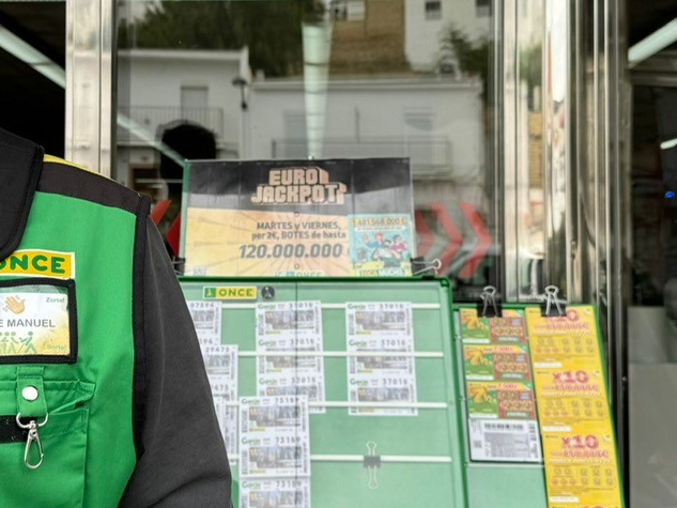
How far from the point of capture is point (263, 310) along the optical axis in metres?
2.29

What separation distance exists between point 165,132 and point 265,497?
135 centimetres

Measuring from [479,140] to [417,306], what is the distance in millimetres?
874

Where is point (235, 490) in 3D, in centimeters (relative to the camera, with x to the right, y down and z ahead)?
(-22, 50, 213)

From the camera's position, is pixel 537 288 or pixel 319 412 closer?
pixel 319 412

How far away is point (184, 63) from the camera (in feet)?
10.5

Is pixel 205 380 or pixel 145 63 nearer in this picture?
pixel 205 380

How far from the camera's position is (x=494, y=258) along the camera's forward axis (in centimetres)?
282

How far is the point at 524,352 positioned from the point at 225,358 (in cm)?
71

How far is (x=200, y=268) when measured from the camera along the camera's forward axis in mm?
2410

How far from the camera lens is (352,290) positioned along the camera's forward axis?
7.58 feet

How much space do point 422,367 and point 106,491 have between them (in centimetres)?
118

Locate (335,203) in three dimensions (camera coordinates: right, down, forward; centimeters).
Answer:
(-1, -13, 250)

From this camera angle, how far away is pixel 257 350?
2248mm

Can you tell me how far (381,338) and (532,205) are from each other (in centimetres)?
70

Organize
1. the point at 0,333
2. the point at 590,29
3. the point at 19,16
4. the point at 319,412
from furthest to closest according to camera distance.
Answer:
the point at 19,16
the point at 590,29
the point at 319,412
the point at 0,333

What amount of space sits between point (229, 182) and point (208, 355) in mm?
502

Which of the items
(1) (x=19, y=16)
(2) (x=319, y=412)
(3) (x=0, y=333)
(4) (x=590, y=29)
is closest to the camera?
(3) (x=0, y=333)

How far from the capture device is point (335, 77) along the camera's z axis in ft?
10.8

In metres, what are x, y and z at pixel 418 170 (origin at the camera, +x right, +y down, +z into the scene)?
(0.24, -0.26, 3.07)

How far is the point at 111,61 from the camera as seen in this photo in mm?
2795

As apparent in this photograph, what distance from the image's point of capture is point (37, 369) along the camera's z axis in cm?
107

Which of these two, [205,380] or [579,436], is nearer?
[205,380]
